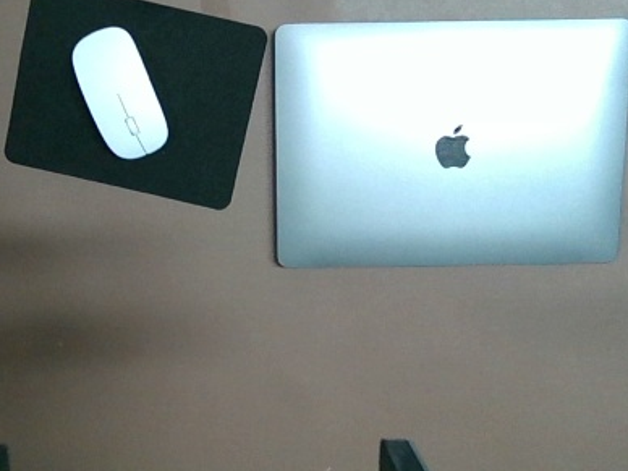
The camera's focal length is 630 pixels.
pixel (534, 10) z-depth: 550 mm
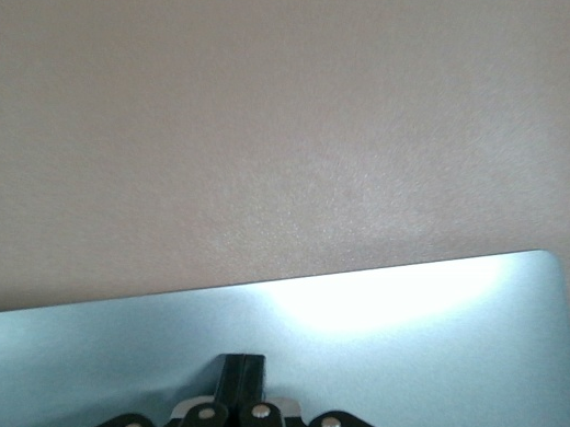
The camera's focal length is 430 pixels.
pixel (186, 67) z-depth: 183 mm
